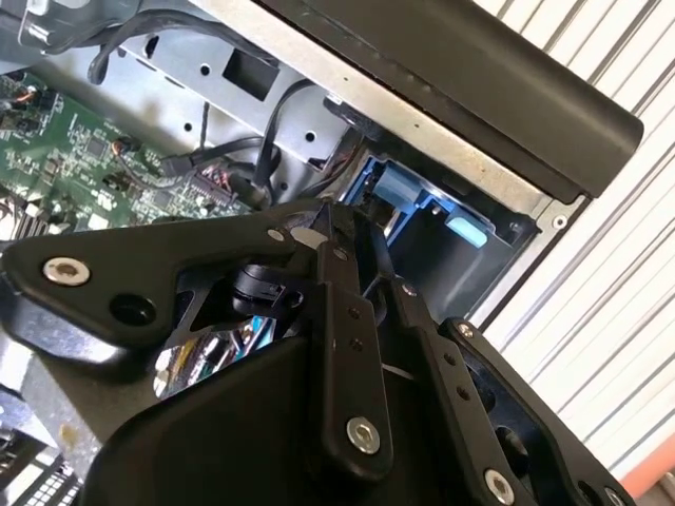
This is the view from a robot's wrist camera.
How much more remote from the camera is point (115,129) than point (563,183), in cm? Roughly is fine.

15

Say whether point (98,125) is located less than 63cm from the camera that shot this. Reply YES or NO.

YES

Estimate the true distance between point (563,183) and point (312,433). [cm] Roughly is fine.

12

